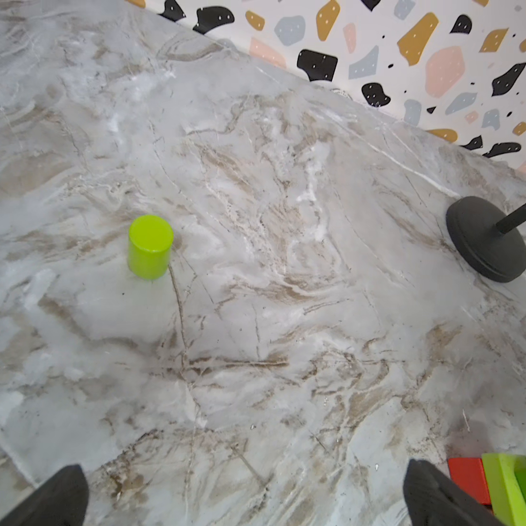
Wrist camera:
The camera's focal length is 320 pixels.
Q: Cropping away the lower part of the picture bit by bit, which of the lime green cylinder at x=150, y=253 or the tower is the last to remain?
A: the lime green cylinder
Q: Horizontally in the camera view, the space between the tower and the lime green cylinder at x=150, y=253 lies on which side of the tower, left or right?
A: left
Q: If this photo were printed on thin paper and held up to a light, would the tower look to the right or left of the lime green cylinder at x=150, y=253 when seen from the front?
A: right
